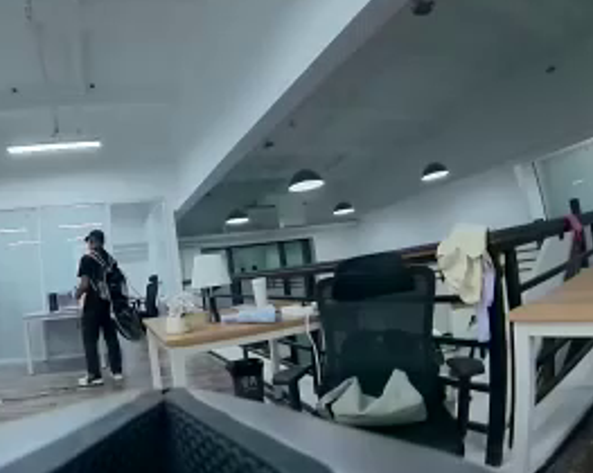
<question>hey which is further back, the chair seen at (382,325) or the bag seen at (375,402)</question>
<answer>chair</answer>
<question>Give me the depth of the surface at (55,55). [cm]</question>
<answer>295.3</answer>
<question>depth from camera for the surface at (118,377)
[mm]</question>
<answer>3171</answer>
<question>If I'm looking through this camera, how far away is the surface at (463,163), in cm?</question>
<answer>648.9</answer>
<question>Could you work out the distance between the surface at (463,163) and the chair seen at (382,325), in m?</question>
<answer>5.963</answer>
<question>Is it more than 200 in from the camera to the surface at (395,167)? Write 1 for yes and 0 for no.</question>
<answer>1</answer>
